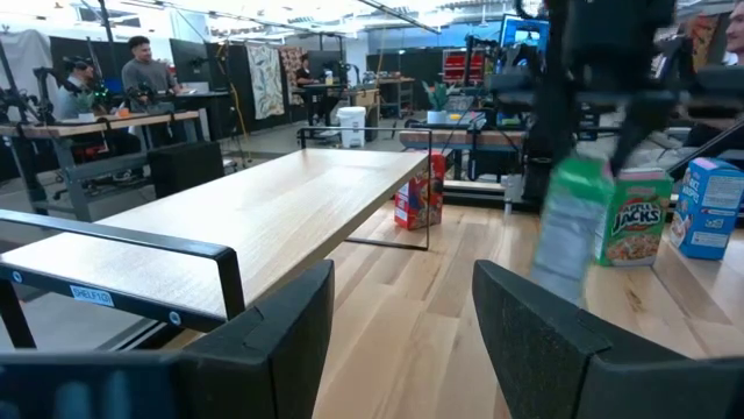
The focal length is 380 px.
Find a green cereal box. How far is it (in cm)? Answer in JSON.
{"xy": [631, 222], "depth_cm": 48.2}
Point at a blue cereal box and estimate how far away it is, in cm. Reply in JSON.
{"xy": [706, 211], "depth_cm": 49.1}
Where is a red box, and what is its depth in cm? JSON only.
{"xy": [412, 203], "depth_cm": 63.2}
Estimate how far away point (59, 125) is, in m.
1.963
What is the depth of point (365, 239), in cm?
61.3
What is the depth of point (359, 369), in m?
0.341
